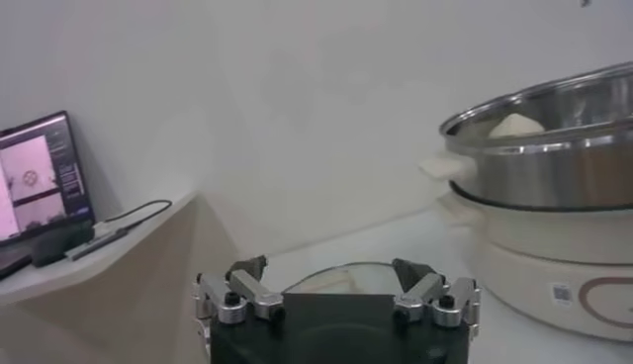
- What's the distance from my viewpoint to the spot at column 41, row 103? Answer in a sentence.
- The distance from the camera to the spot at column 41, row 103 is 732 mm.
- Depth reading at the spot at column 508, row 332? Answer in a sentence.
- The distance between the lens and the spot at column 508, row 332 is 360 mm.
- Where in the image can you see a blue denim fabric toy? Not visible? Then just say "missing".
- missing
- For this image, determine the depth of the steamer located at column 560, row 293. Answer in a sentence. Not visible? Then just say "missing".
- Looking through the camera, the steamer located at column 560, row 293 is about 317 mm away.
